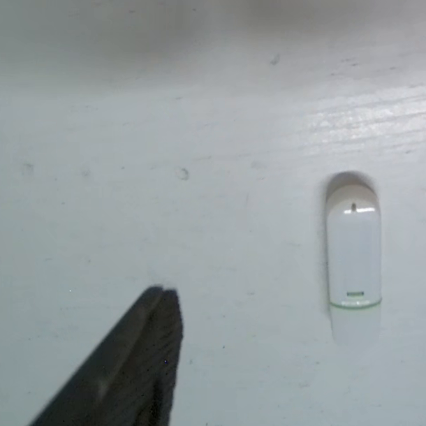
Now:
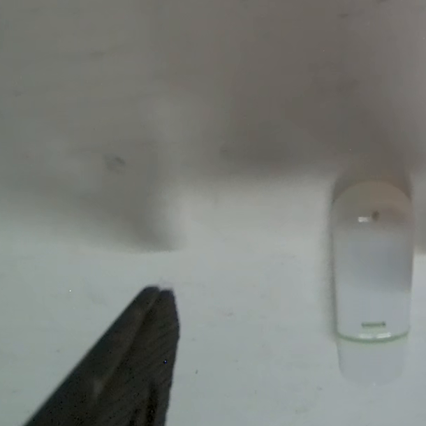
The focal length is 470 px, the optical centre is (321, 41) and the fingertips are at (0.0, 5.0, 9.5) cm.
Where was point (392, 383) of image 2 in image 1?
[371, 349]
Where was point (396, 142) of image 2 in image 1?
[368, 159]
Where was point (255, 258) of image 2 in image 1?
[271, 246]
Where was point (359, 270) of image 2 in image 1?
[345, 249]
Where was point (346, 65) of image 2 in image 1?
[332, 107]
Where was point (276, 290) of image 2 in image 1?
[285, 273]
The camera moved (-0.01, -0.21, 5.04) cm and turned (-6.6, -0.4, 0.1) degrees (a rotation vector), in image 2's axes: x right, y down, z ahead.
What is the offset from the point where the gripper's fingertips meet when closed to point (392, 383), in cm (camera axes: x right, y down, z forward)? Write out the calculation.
In image 1: (371, 349)
Lens distortion: small
Without the rotation = (371, 349) rotated by (6.6, 0.4, -0.1) degrees = (371, 277)
Shift in y = 277 - 383 = -106 px
Pixels from centre = 277 - 41 = 236 px
Depth = (focal length * move down - pixels from centre * move ahead) / shift = (470 * (-0.21) - 236 * 5.04) / (-106) = (-98.7 - 1189.44) / (-106) = -1288.14 / (-106) = 12.2 cm
Right of the camera ~ 1.9 cm
Down from the camera ~ 8.3 cm
Offset = (right, down, depth) - fingertips = (1.9, 8.3, 12.2) - (0.0, 5.0, 9.5) = (1.9, 3.3, 2.7) cm
If I closed now, would that point be between the fingertips? no
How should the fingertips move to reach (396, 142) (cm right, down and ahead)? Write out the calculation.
In image 1: (368, 159)
Lens distortion: small, but non-square pixels can throw off triangulation
Estimated depth ~ 9.1 cm
Right of the camera ~ 1.5 cm
Down from the camera ~ 1.8 cm
Offset = (right, down, depth) - fingertips = (1.5, 1.8, 9.1) - (0.0, 5.0, 9.5) = (1.5, -3.2, -0.4) cm
If I closed now, would that point be between the fingertips? no
